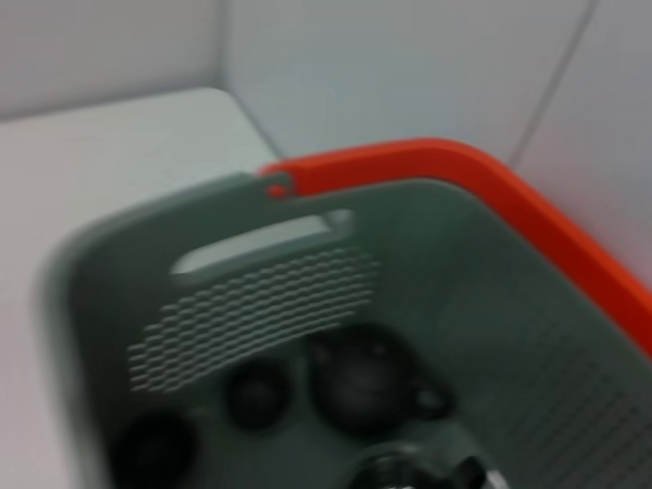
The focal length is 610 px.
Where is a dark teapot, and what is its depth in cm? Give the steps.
Position in the image: (368, 359)
Edges: (312, 393), (420, 368)
Size in the image = sqrt((420 - 312)**2 + (393 - 368)**2) = 111 px
Real size ~ 8.3 cm
Distance from the camera = focal length * real size / size in the image = 610 * 8.3 / 111 = 45.6 cm
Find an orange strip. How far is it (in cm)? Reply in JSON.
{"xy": [458, 163], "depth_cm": 40.8}
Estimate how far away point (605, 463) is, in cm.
38.0
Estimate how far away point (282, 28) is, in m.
0.596
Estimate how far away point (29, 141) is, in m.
0.616
